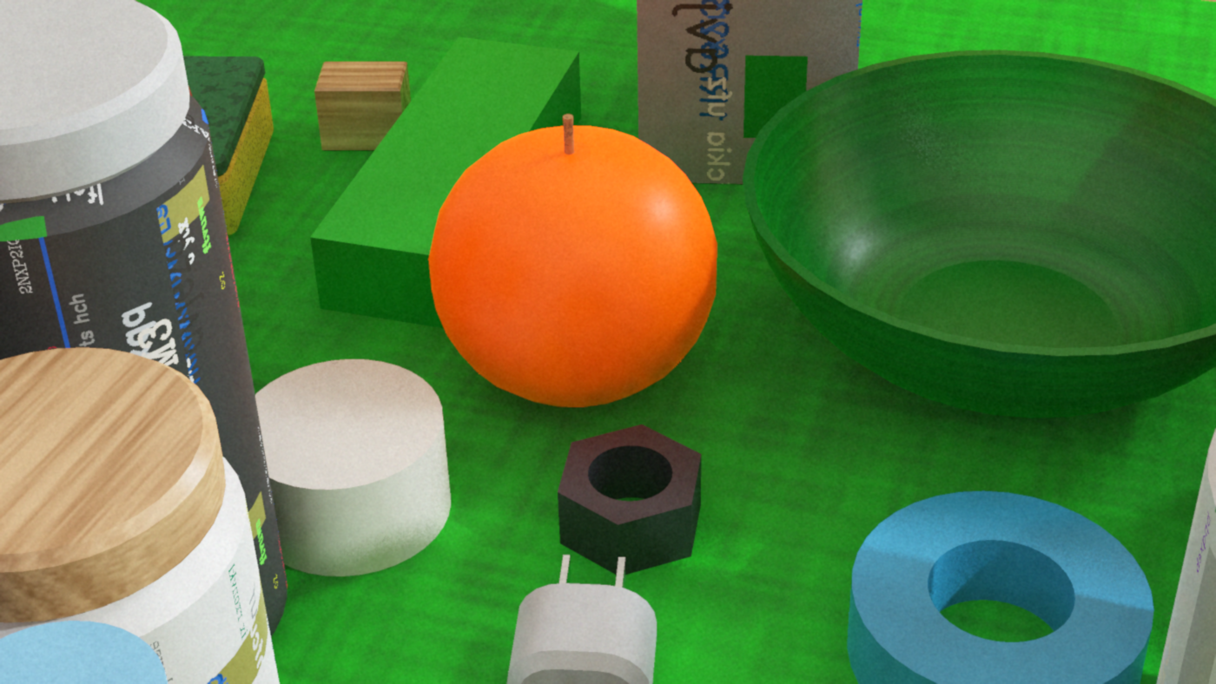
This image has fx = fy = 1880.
Can you estimate how far the bowl at 999,226 is from pixel 545,550?
a. 29.3 cm
b. 18.1 cm
b.
is the camera less than 100 cm away from the block at 360,102
a. Yes
b. No
a.
How far is it from the cap at 354,465 over to the block at 360,102?
a. 18.8 cm
b. 40.5 cm
a.
Under 90 cm from the camera, the bowl at 999,226?
a. Yes
b. No
a.
What's the depth of the cap at 354,465 in this frame?
a. 28.2 cm
b. 43.9 cm
c. 68.3 cm
d. 18.1 cm
b.
